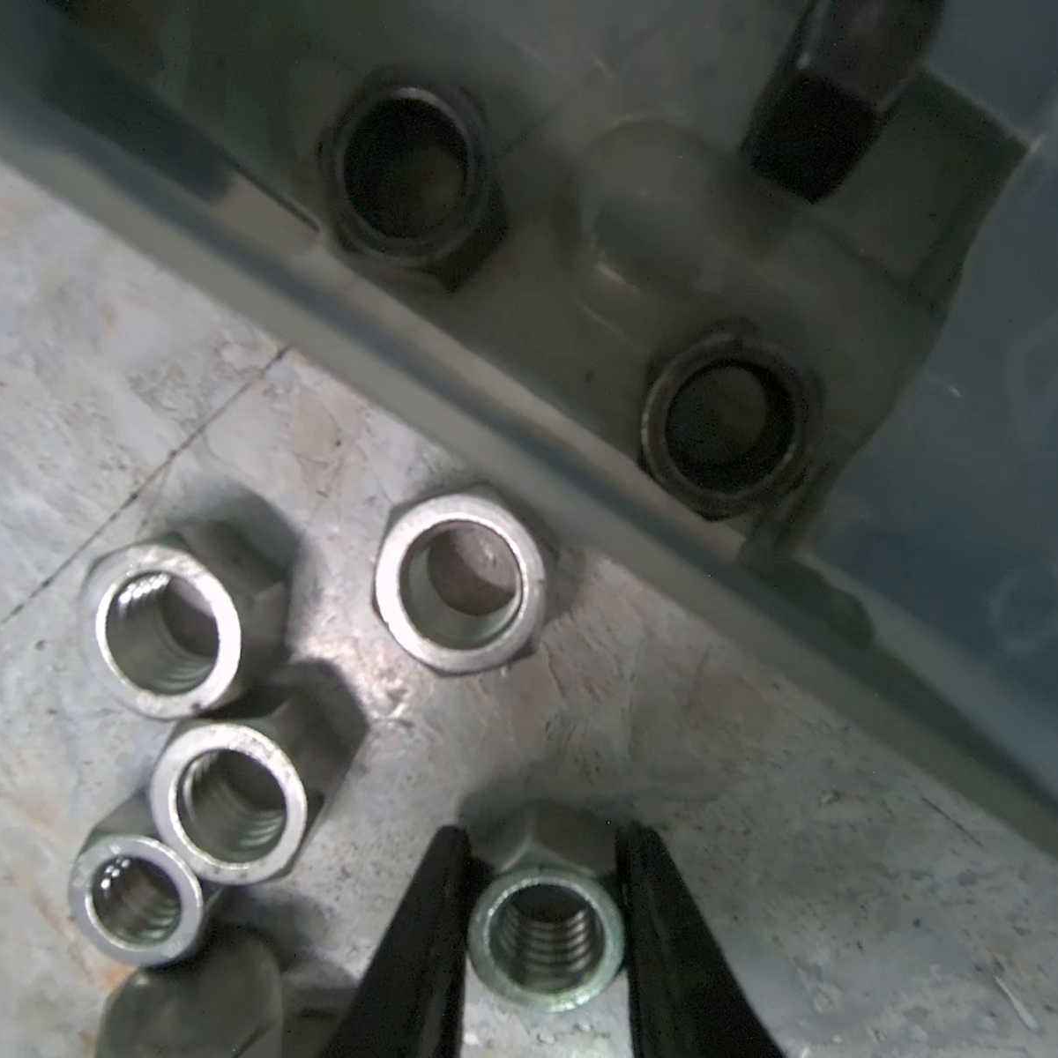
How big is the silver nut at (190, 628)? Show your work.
Actual span ≈ 2.3 cm
Opposite edges: (163, 537), (215, 708)
Apparent span = √((215 − 163)² + (708 − 537)²) = 179 px
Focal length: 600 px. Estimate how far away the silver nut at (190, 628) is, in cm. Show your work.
Depth = focal length × actual span / apparent span = 600 × 2.3 / 179 = 7.7 cm
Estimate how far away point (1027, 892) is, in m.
0.095
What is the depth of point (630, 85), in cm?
8.0
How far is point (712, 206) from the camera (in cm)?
8.1
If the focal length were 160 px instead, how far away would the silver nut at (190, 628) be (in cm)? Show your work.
Depth = focal length × actual span / apparent span = 160 × 2.3 / 179 = 2.1 cm
